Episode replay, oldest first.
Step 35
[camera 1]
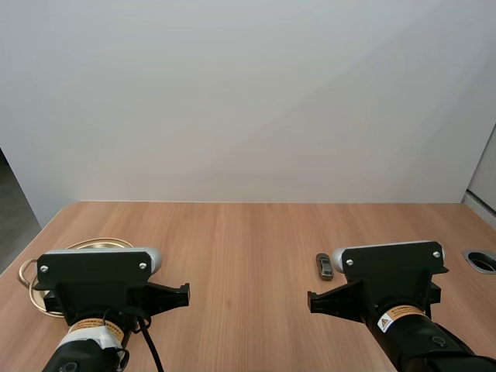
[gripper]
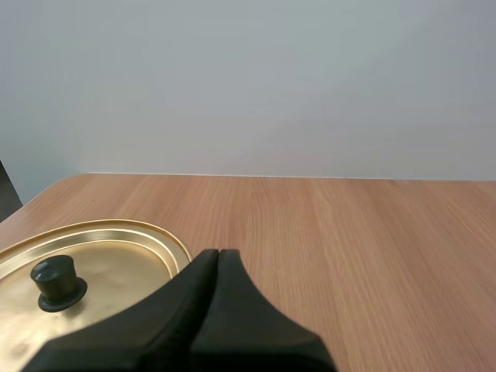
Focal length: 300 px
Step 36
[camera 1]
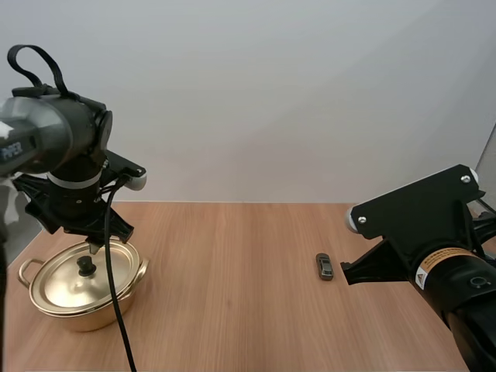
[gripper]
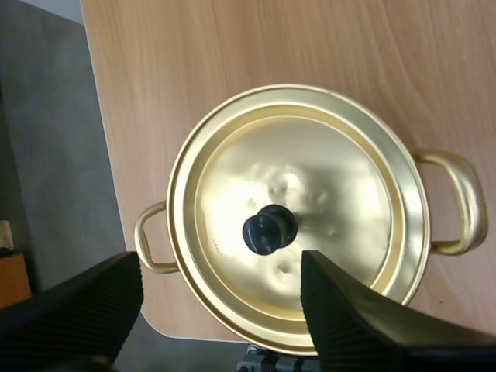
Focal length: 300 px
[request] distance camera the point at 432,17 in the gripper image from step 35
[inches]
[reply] 14.9
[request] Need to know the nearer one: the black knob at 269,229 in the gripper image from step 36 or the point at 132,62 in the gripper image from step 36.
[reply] black knob at 269,229 in the gripper image from step 36
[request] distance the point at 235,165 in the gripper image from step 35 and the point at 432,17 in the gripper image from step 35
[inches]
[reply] 13.3
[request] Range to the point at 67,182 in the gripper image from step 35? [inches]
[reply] 19.5
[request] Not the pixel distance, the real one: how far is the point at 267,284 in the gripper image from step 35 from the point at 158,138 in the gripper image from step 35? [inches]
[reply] 11.9
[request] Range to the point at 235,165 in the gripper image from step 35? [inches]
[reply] 19.6
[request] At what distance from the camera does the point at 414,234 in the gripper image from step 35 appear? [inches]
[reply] 14.4
